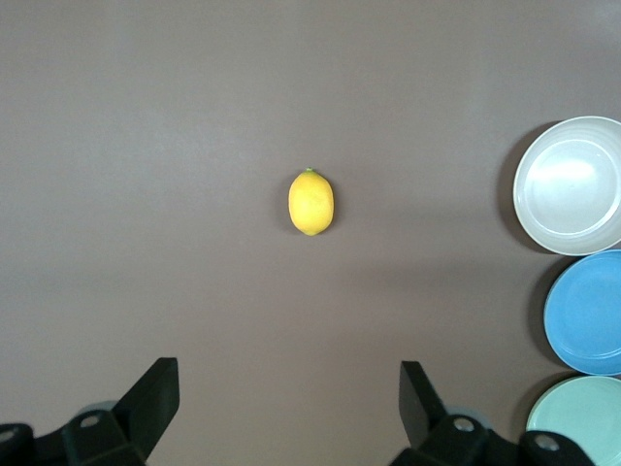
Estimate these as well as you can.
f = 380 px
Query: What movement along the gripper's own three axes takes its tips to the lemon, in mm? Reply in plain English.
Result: The end effector reaches the lemon with its fingertips after moving 7 mm to the right, 84 mm up and 346 mm forward.
